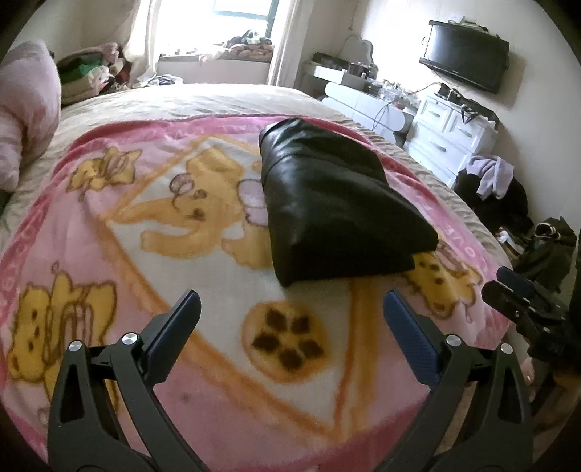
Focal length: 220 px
Judge whether the point at (185, 141) lies more than 90 centimetres away from the camera. (yes/no) -> No
Are the camera and the point at (344, 53) separated by more than 440 centimetres? (yes/no) -> No
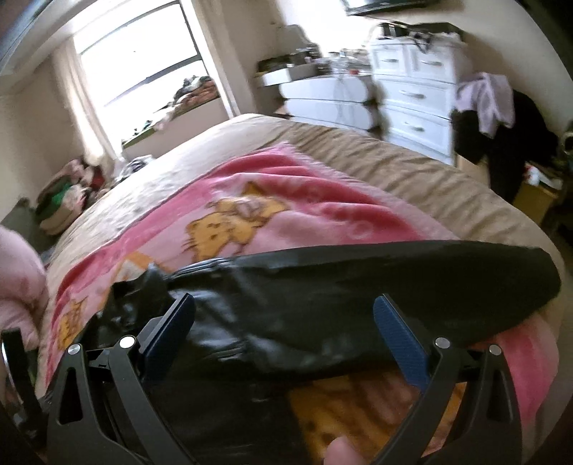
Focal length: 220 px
Judge whether the point at (150, 75) lies more than 500 centimetres away from the camera. (yes/no) -> No
Are the camera and the point at (255, 124) separated by more than 200 centimetres? (yes/no) -> No
